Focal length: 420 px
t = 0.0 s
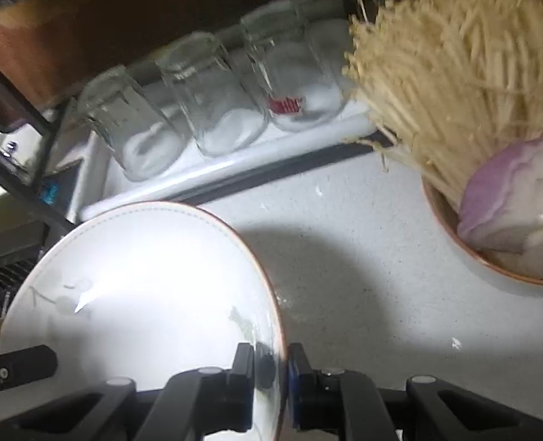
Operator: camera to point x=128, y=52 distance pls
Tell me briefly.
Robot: Point x=128, y=52 appears at a camera distance of 30 centimeters.
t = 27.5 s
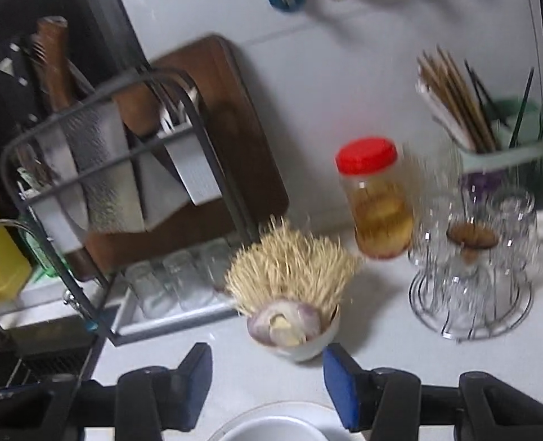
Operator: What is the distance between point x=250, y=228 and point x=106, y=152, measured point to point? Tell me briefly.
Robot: The Euclidean distance from point x=250, y=228 to point x=106, y=152 measures 22 centimeters.
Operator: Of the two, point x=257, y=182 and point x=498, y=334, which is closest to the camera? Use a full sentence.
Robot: Between point x=257, y=182 and point x=498, y=334, the one that comes first in depth is point x=498, y=334.
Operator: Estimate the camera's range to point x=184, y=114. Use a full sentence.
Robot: The distance from the camera to point x=184, y=114 comes out to 51 centimeters.
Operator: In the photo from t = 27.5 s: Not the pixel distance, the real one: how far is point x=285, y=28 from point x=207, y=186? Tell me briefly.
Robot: The straight-line distance between point x=285, y=28 and point x=207, y=186 is 26 centimeters.
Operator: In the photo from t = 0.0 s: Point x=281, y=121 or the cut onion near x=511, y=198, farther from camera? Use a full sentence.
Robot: Of point x=281, y=121 and the cut onion near x=511, y=198, the one sitting further away is point x=281, y=121.
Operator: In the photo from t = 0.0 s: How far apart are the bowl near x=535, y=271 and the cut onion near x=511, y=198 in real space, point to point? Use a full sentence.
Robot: Going straight from the bowl near x=535, y=271 to the cut onion near x=511, y=198 covers 4 centimeters.
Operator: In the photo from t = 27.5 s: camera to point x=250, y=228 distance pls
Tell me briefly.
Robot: Point x=250, y=228 is at a depth of 57 centimeters.
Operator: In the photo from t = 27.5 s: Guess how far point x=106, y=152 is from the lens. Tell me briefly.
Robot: Along the camera's viewing axis, point x=106, y=152 is 50 centimeters out.
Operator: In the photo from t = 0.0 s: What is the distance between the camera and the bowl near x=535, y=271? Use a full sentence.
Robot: The z-distance from the camera to the bowl near x=535, y=271 is 14 centimeters.
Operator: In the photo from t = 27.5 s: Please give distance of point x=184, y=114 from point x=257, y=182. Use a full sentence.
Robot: Point x=257, y=182 lies at a distance from point x=184, y=114 of about 16 centimeters.
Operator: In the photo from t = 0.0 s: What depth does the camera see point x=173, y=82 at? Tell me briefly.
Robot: The camera sees point x=173, y=82 at a depth of 30 centimeters.
